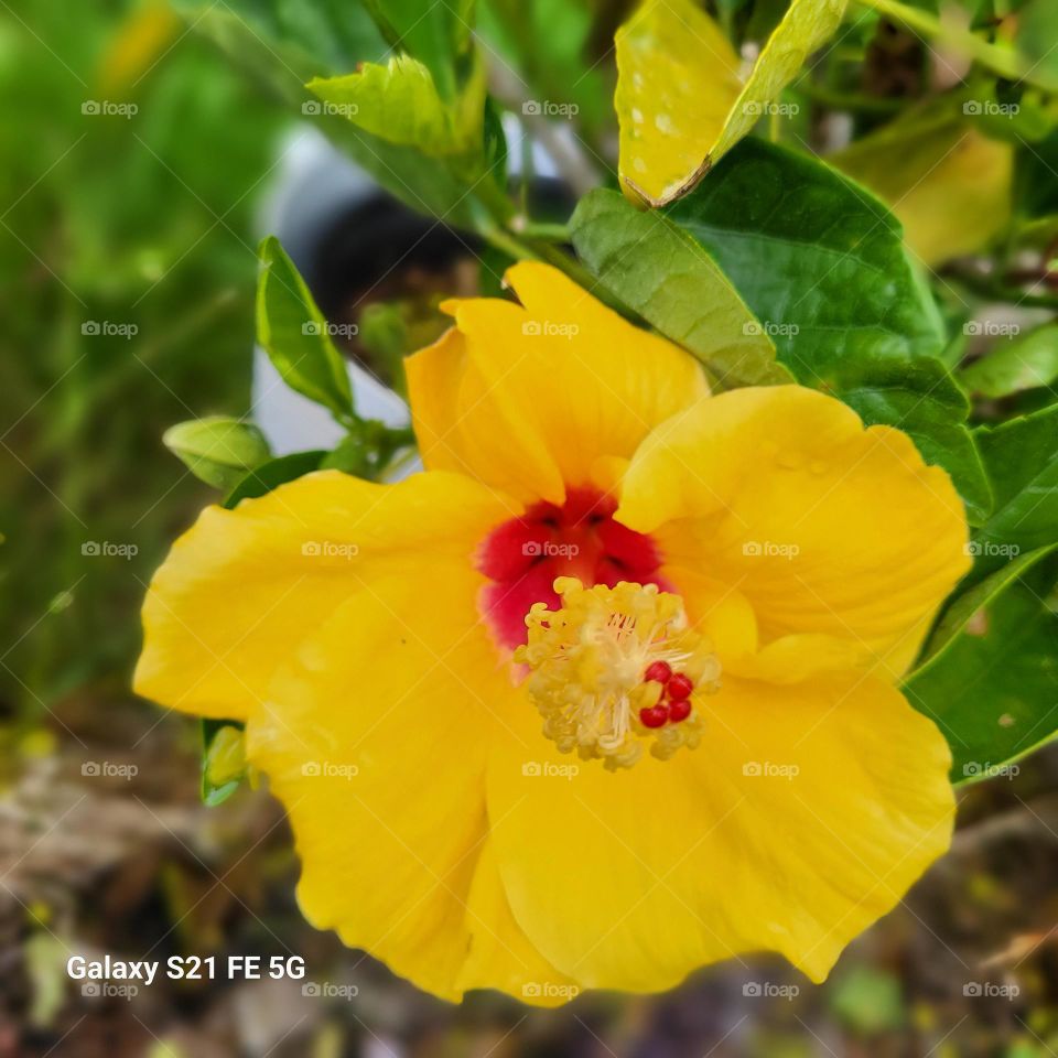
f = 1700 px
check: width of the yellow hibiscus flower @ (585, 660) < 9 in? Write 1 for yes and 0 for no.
1

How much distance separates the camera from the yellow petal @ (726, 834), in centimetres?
Estimated at 27.0 cm.

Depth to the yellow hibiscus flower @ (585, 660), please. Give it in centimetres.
About 27.1 cm.

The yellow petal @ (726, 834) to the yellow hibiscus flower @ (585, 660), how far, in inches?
Around 1.4 in.

